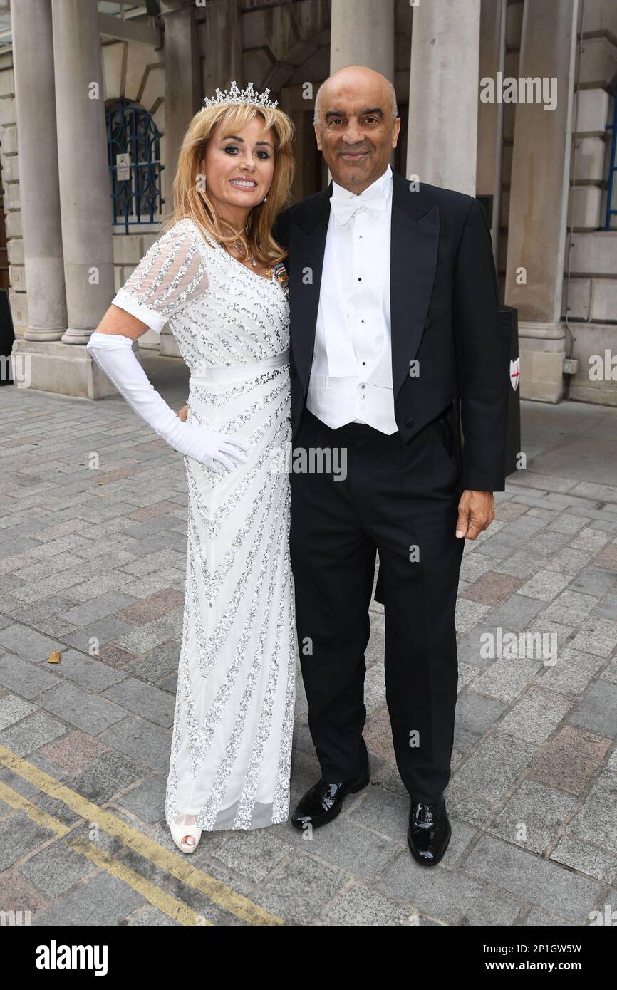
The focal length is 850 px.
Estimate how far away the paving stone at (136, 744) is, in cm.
343.2
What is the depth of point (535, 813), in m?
2.98
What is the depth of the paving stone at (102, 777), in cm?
319.1
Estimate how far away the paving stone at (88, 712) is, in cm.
367.6
